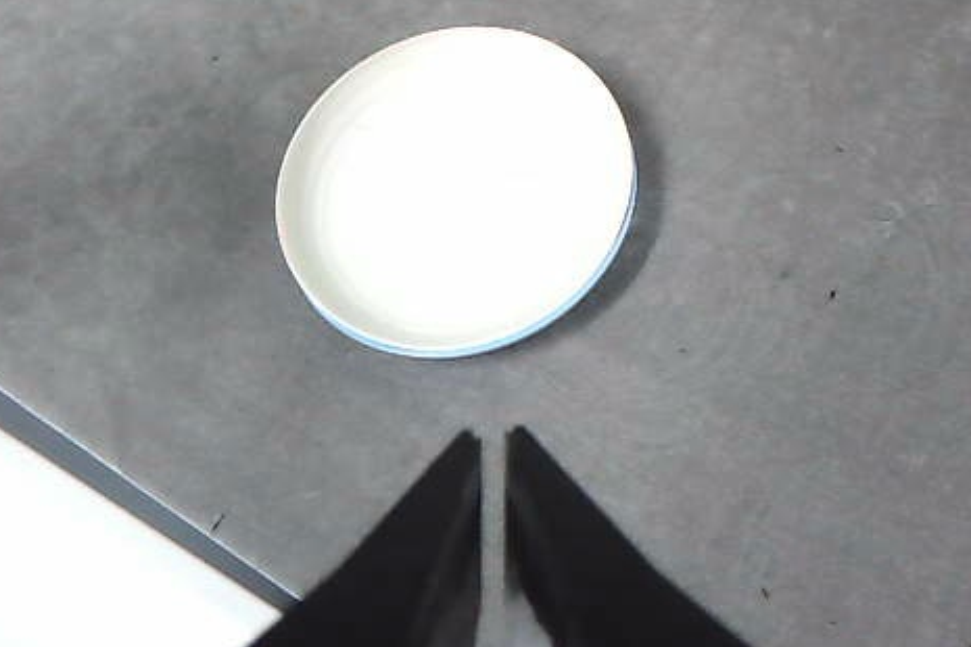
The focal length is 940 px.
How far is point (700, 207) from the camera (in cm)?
50.7
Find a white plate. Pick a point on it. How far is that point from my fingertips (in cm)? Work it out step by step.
Where the fingertips would meet: pixel (496, 461), depth ≈ 12.3 cm
White plate: pixel (454, 182), depth ≈ 54.1 cm
Ahead = object depth - fingertip depth = 54.1 - 12.3 = 41.8 cm
Right of the fingertips ≈ -2.1 cm
Down from the fingertips ≈ -6.0 cm
Straight-line distance = √(ahead² + right² + down²) = √(41.8² + (-2.1)² + (-6.0)²) = 42.3 cm
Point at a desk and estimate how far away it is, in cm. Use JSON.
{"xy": [848, 49], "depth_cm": 53.6}
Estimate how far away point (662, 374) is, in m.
0.464
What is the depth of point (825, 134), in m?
0.512
